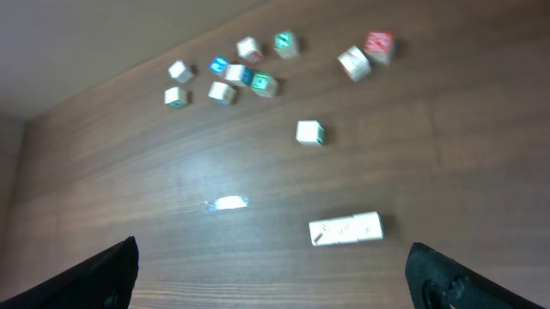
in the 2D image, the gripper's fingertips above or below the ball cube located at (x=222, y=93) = Below.
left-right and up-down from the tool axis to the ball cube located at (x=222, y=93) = Left: 94 mm / down: 39 mm.
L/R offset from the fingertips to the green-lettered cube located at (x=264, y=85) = Left: 16 mm.
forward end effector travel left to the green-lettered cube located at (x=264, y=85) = 400 mm.
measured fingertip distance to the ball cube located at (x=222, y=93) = 444 mm.
